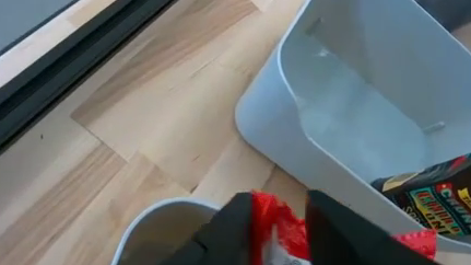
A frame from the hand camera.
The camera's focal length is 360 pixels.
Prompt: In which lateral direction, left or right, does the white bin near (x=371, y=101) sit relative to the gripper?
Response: right

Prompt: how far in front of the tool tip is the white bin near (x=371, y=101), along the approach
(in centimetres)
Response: about 21.4 centimetres

